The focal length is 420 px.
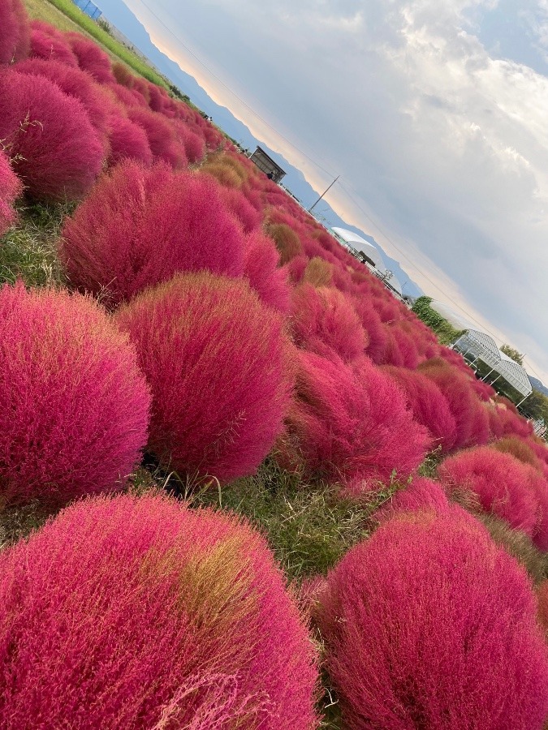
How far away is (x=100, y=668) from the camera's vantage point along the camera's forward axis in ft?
2.03

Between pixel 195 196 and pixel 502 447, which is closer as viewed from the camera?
pixel 195 196

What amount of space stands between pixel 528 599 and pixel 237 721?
1547 millimetres

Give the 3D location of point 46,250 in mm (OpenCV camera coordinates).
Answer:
(-1550, -783, 2840)

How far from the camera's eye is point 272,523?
250 cm

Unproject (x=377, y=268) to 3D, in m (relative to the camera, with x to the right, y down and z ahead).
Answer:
(11.38, -10.71, 46.00)

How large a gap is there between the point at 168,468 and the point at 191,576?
118 cm

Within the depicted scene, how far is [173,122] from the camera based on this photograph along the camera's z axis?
9898 millimetres

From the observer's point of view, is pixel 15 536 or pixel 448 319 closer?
pixel 15 536

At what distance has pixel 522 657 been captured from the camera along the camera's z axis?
142 centimetres

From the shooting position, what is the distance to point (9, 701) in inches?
22.8

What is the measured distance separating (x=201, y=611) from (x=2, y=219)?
2.28 meters

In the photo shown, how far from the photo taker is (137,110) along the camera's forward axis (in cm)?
693

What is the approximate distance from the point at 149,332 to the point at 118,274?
0.78m

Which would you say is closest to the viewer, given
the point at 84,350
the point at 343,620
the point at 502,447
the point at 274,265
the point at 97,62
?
the point at 84,350

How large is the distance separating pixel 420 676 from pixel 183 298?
5.49ft

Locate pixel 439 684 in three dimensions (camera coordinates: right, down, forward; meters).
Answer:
(0.52, 1.00, 1.31)

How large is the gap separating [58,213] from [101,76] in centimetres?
649

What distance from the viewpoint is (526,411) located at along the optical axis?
35469 millimetres

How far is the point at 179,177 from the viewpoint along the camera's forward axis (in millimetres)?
2766

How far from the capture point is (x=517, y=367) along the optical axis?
34969mm

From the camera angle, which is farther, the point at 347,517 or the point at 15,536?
the point at 347,517

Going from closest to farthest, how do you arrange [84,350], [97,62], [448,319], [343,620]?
1. [84,350]
2. [343,620]
3. [97,62]
4. [448,319]
